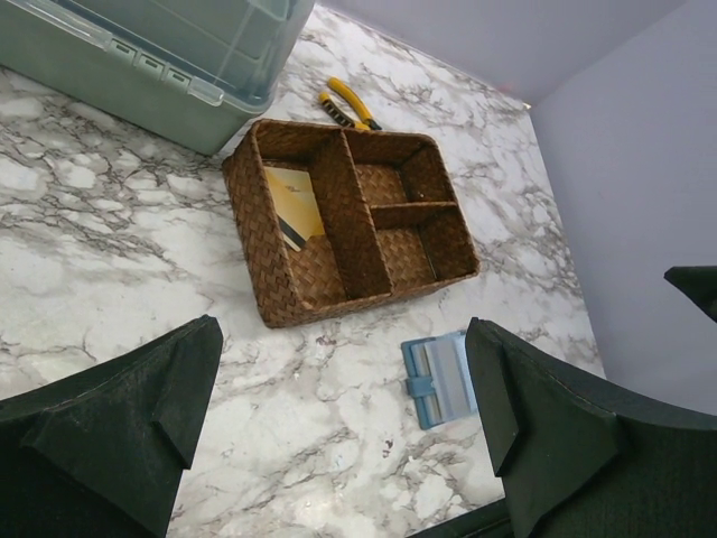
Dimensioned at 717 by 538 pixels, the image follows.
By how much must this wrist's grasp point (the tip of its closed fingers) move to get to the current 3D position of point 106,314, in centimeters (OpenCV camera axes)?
(-20.2, 1.4, 20.7)

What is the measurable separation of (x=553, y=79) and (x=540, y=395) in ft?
3.230

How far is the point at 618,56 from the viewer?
83.7 centimetres

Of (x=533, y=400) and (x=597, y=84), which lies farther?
(x=597, y=84)

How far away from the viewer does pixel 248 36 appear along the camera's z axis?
31.2 cm

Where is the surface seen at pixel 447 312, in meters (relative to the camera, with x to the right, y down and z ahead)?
(0.116, 0.051, 0.595)

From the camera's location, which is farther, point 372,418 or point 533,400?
point 372,418

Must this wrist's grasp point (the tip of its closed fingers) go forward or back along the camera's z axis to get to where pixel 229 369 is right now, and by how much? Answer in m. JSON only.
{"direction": "forward", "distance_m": 0.251}

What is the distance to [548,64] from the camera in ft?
2.814

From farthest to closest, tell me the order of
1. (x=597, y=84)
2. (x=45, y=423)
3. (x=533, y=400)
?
(x=597, y=84) > (x=533, y=400) > (x=45, y=423)

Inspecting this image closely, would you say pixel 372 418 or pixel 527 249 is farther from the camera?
pixel 527 249

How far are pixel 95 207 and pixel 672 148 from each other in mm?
877

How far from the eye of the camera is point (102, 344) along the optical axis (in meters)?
0.347

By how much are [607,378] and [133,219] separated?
81.8 centimetres

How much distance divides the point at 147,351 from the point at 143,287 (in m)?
0.301

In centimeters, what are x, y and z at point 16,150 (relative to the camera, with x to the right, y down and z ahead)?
(-28.2, -10.1, 35.4)

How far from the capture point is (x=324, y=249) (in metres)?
0.504

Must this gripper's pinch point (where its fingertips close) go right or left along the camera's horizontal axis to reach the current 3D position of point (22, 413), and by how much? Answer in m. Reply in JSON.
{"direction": "left", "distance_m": 0.049}

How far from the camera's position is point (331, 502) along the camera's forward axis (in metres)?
0.417

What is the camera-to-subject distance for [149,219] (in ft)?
1.312

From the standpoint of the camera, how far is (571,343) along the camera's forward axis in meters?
0.756

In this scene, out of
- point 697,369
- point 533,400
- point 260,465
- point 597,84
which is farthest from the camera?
point 597,84

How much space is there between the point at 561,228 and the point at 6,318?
0.867 meters

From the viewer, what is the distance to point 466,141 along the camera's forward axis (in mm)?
761

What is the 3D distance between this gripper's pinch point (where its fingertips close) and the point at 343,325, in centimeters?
34.2

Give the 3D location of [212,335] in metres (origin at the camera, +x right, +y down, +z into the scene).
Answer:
(-0.050, 0.020, 0.146)

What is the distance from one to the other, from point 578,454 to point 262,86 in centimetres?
35.7
